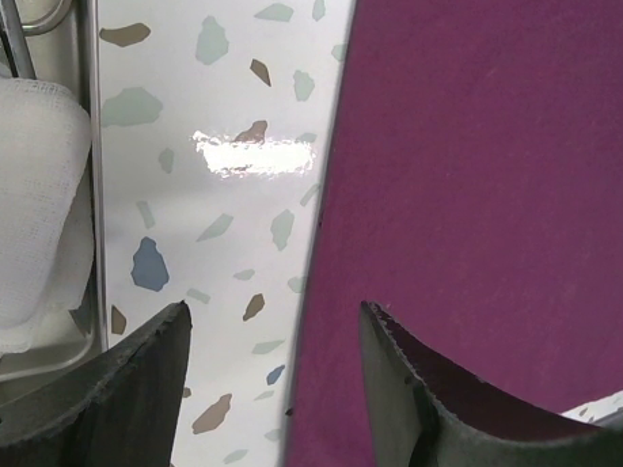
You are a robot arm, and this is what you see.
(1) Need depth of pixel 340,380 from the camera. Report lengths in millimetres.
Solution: Around 259 millimetres.
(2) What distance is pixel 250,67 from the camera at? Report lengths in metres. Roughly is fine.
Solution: Somewhere near 0.17 metres.
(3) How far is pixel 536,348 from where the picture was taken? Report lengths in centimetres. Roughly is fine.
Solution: Maybe 34 centimetres.
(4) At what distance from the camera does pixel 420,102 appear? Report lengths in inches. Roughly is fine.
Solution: Somewhere near 8 inches.
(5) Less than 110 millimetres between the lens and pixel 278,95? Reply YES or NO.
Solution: NO
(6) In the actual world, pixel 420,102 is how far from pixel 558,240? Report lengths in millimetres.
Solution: Looks like 146 millimetres.
